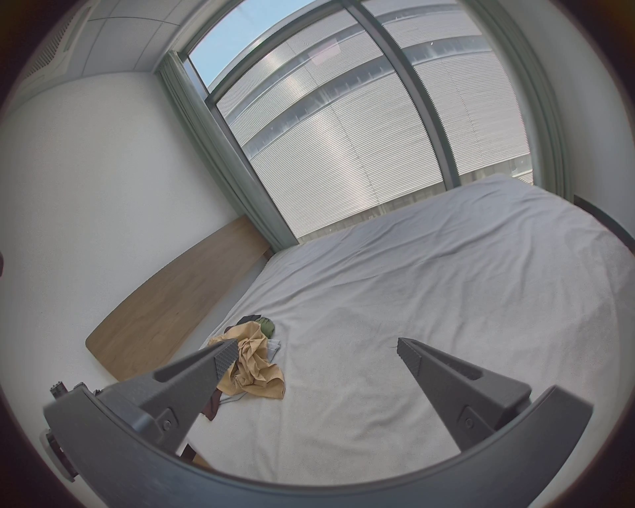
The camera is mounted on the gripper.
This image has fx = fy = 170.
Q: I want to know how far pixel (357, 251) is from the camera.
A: 0.893 metres
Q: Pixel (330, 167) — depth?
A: 1.226 metres
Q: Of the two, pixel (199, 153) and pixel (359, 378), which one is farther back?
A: pixel (199, 153)
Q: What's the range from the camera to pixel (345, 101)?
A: 0.956 metres
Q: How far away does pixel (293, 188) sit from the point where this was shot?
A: 1.380 metres
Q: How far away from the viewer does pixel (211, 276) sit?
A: 1.055 metres
